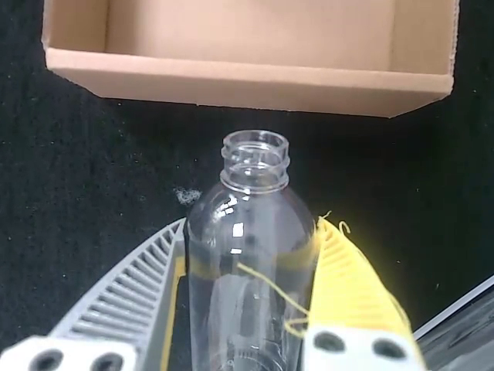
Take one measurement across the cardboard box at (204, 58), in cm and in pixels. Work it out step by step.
Real size ≈ 15.9 cm
Endpoints: (45, 58), (454, 58)
Apparent size = 454 - 45 = 409 px
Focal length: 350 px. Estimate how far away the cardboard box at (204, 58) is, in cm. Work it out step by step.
Distance = focal length * real size / apparent size = 350 * 15.9 / 409 = 13.6 cm
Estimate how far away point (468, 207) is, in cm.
19.1
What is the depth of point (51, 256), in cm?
19.0
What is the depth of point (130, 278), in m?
0.10
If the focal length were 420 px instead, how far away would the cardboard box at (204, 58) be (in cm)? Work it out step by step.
Distance = focal length * real size / apparent size = 420 * 15.9 / 409 = 16.3 cm
